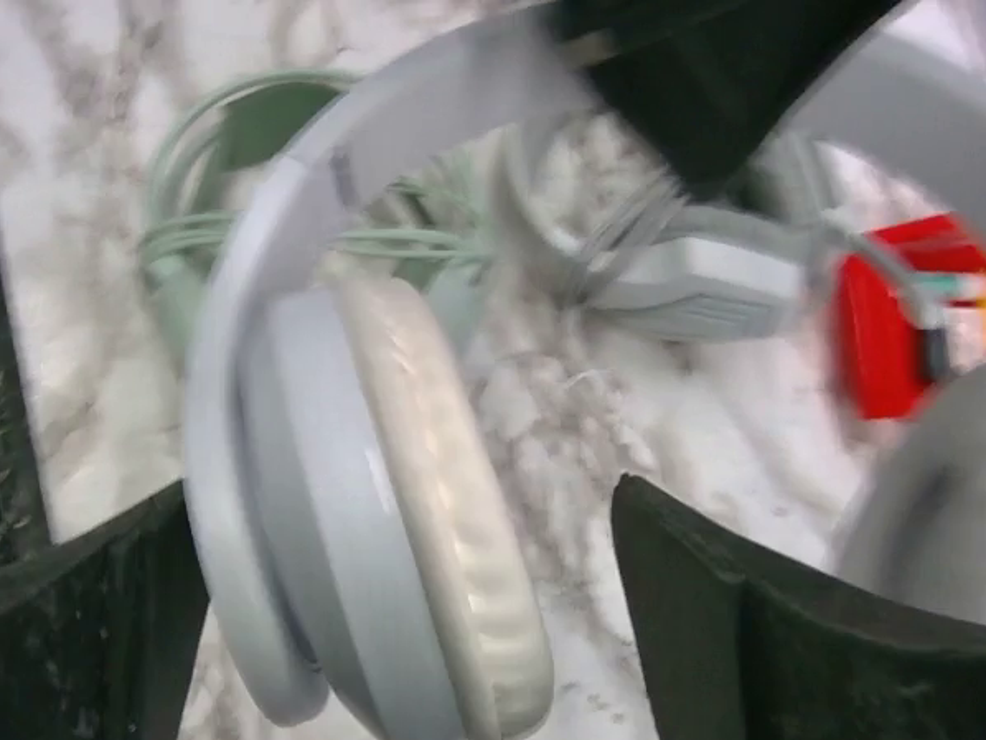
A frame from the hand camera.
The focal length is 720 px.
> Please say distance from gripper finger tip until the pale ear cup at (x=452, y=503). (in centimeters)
Close to 4.1 cm.
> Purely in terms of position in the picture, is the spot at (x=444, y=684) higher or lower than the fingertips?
In the picture, the spot at (x=444, y=684) appears lower than the fingertips.
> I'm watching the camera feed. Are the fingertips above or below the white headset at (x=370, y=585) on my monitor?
The fingertips appear above the white headset at (x=370, y=585) in the photo.
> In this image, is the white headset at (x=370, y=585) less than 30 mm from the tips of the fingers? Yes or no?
No.
